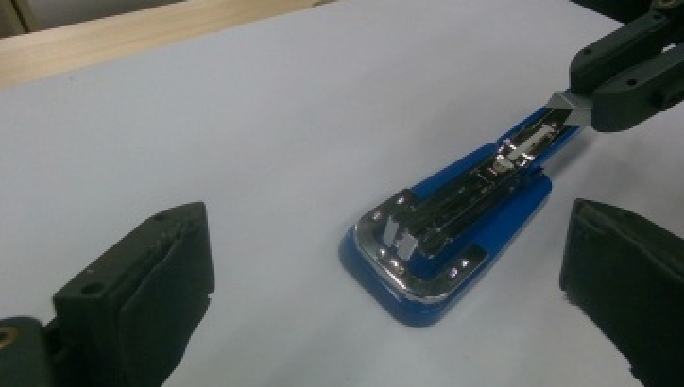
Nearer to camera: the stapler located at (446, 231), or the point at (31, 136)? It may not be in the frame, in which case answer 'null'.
Comparing the stapler located at (446, 231) with the point at (31, 136), the nearer to the camera is the stapler located at (446, 231).
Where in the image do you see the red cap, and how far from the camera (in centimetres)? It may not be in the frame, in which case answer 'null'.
null
